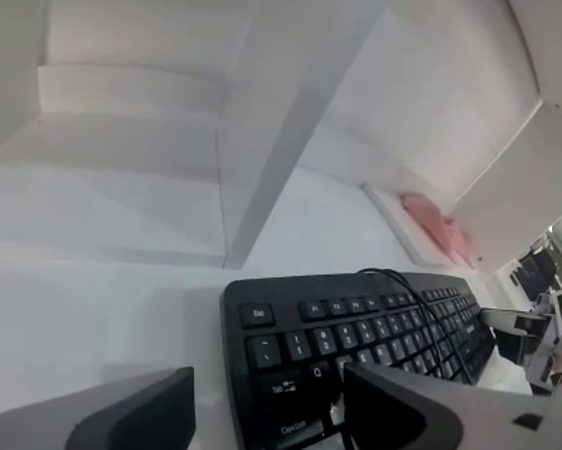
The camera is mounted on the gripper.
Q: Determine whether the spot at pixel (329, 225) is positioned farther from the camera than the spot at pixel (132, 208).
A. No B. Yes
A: B
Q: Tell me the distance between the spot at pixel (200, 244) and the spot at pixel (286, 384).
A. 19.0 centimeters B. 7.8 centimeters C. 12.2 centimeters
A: C
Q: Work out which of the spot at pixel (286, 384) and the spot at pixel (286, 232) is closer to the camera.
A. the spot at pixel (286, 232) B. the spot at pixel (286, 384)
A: B
